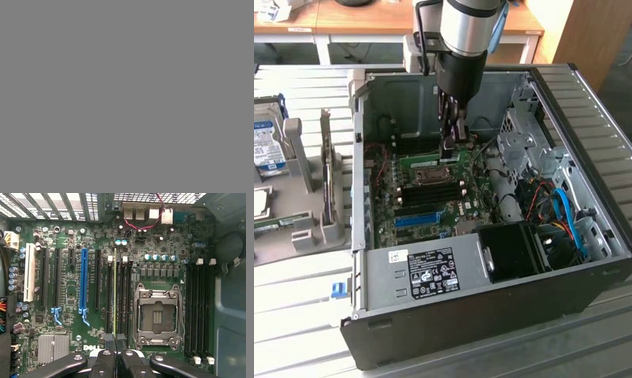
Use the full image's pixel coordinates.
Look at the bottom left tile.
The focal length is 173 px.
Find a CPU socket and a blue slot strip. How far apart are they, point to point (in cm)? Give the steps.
CPU socket: at (157, 316), depth ≈ 26.6 cm
Blue slot strip: at (83, 279), depth ≈ 25.9 cm
Gap in the image plane ≈ 12.9 cm
Depth gap = 26.6 − 25.9 = 0.7 cm
Distance = √(gap in the image plane² + depth gap²) = √(12.9² + 0.7²) = 12.9 cm
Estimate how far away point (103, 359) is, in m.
0.101
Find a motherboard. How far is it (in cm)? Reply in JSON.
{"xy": [71, 297], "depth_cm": 26.6}
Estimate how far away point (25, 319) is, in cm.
26.3
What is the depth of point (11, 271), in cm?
25.6
